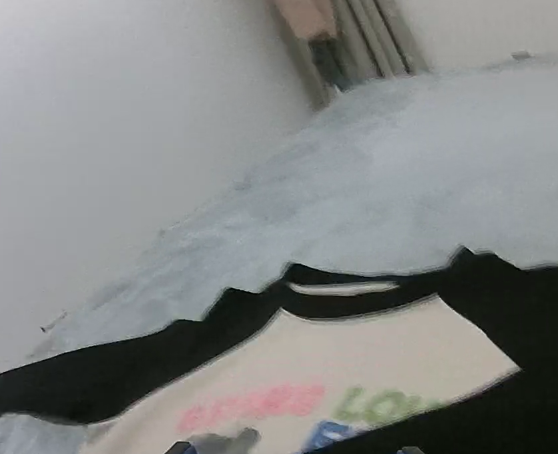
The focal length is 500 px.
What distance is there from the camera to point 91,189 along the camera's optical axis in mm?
1494

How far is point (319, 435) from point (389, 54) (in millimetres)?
2320

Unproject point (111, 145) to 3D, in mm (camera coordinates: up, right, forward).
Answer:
(290, -551, 1582)

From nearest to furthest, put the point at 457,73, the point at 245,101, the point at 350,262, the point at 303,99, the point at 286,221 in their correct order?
1. the point at 350,262
2. the point at 286,221
3. the point at 457,73
4. the point at 245,101
5. the point at 303,99

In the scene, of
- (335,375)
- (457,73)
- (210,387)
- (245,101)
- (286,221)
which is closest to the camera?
(335,375)

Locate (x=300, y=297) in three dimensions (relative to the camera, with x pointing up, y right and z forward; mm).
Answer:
(-56, 17, 394)

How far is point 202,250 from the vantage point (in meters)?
0.67

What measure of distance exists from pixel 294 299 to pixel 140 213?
1322 mm

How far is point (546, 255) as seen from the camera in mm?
321

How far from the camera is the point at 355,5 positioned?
222.5cm

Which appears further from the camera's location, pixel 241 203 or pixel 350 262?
pixel 241 203

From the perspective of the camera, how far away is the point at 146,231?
1.63 m

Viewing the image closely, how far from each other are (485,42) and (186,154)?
59.06 inches

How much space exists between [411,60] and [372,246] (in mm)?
2113

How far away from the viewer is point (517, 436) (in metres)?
0.18

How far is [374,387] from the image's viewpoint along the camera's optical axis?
0.869 feet

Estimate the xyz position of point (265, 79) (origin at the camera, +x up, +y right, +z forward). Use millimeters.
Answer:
(711, -67, 2312)

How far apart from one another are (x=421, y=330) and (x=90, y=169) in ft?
4.63

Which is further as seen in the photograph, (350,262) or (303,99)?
(303,99)

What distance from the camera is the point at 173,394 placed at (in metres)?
0.35

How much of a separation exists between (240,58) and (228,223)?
1646mm

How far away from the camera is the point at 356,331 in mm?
325

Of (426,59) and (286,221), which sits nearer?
(286,221)
